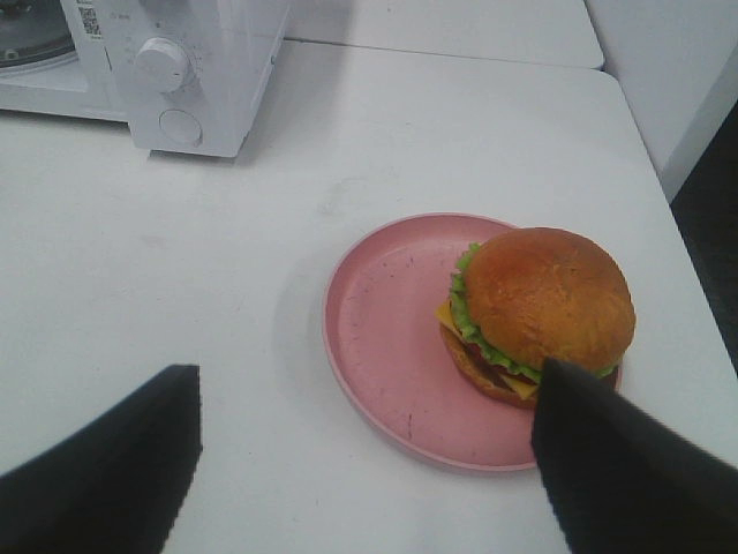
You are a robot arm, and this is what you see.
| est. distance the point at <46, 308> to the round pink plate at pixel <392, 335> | 0.25 metres |
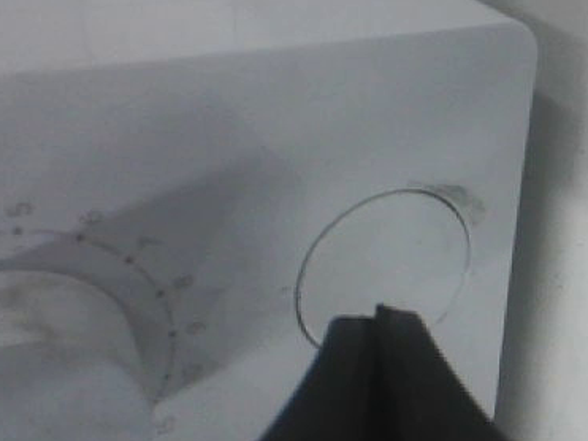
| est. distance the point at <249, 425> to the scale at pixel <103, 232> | 0.05 metres |
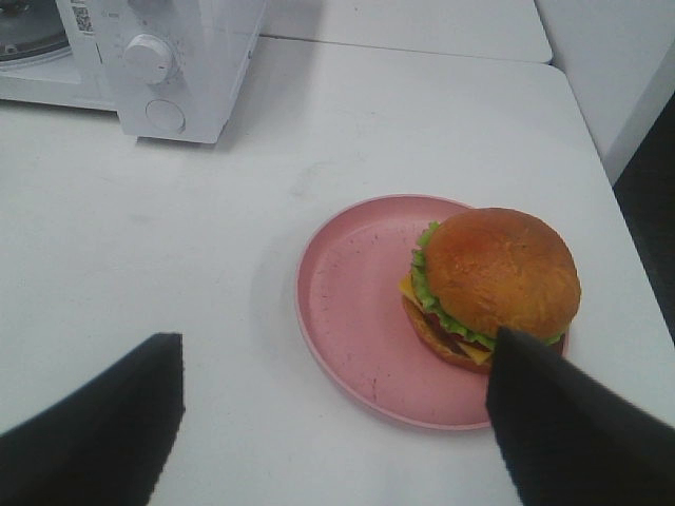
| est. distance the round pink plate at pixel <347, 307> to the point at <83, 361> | 0.19 metres |
